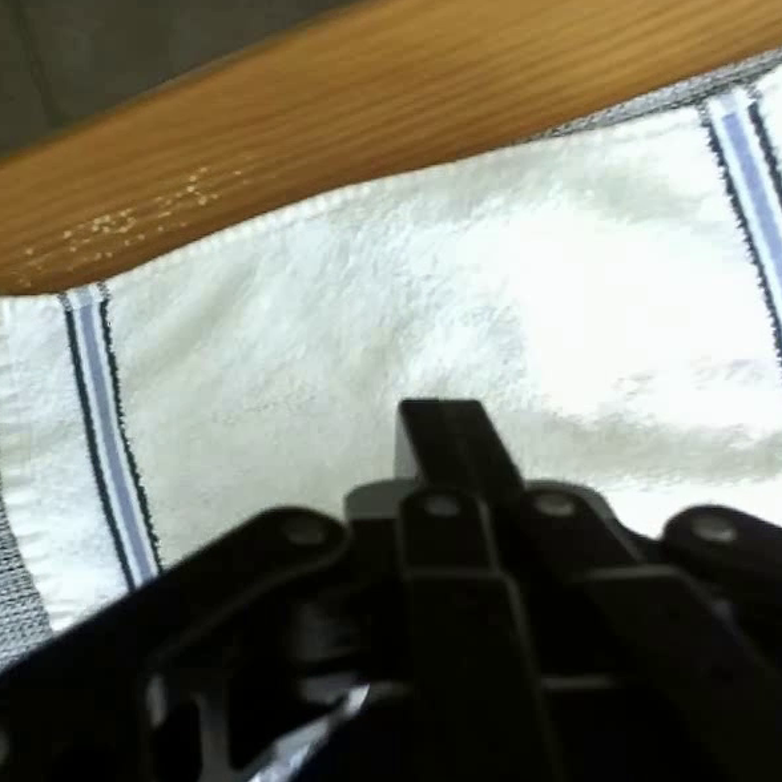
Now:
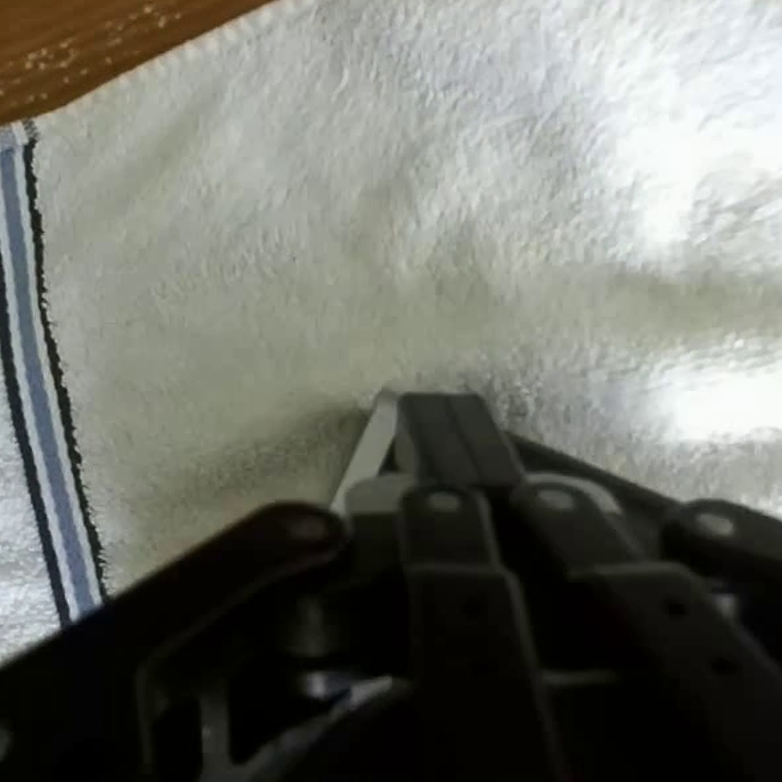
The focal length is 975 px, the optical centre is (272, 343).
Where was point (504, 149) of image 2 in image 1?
[470, 326]
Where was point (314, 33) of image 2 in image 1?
[326, 229]
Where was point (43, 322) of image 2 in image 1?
[122, 438]
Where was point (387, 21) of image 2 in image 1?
[382, 226]
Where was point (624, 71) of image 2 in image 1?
[559, 275]
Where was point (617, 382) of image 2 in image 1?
hidden
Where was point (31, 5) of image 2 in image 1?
[93, 178]
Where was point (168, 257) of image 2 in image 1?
[217, 394]
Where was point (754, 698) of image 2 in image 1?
on the gripper
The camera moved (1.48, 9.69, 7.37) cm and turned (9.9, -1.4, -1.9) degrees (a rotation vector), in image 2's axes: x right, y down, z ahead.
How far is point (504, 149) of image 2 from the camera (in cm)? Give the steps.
In image 1: (470, 326)
Lens distortion: small
Corrected for the turn = (470, 326) rotated by (-9.9, 1.4, 1.9) degrees = (495, 503)
Parallax in y = 503 − 149 = 354 px
Pixels from centre = 503 − 343 = 160 px
Depth = (focal length × move down − pixels from centre × move ahead) / parallax = (975 × 9.69 − 160 × 7.37) / 354 = (9447.75 − 1179.2) / 354 = 8268.55 / 354 = 23.4 cm
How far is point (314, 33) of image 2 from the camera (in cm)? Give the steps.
In image 1: (326, 229)
Lens distortion: small
Corrected for the turn = (326, 229) rotated by (-9.9, 1.4, 1.9) degrees = (351, 400)
Parallax in y = 400 − 33 = 367 px
Pixels from centre = 400 − 343 = 57 px
Depth = (focal length × move down − pixels from centre × move ahead) / parallax = (975 × 9.69 − 57 × 7.37) / 367 = (9447.75 − 420.09) / 367 = 9027.66 / 367 = 24.6 cm
